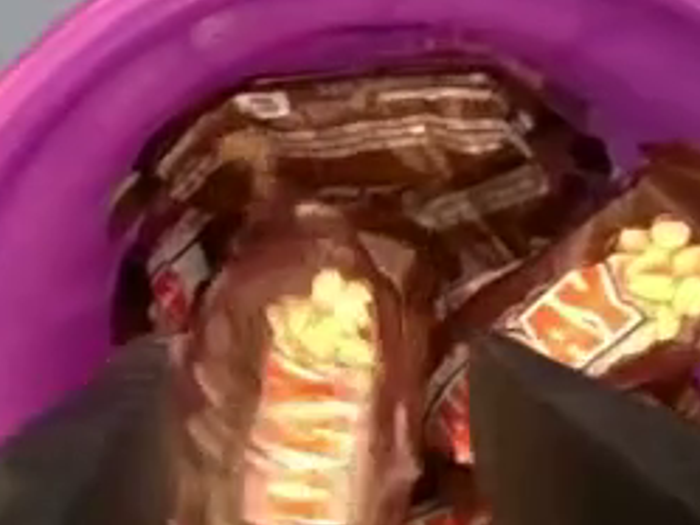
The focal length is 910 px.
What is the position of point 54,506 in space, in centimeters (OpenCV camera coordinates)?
(-2.1, 1.7, 6.3)

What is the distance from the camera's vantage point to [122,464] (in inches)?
2.96

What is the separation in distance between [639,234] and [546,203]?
1.8 centimetres

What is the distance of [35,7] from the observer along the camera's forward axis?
24.2cm

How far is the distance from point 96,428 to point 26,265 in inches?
3.02

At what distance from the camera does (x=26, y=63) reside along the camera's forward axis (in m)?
0.122

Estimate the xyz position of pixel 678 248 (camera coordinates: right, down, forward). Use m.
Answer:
(0.049, -0.002, 0.145)

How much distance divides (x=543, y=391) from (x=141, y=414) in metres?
0.037

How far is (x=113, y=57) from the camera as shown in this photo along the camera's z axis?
124mm

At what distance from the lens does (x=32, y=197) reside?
135 mm

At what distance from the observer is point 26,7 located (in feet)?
0.793

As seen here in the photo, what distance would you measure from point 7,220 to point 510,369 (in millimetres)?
81

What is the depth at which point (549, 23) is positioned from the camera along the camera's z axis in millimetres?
145

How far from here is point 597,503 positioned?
7.5 cm

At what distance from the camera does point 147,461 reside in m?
0.085

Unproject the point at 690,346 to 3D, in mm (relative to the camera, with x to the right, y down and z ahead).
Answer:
(52, 13, 150)
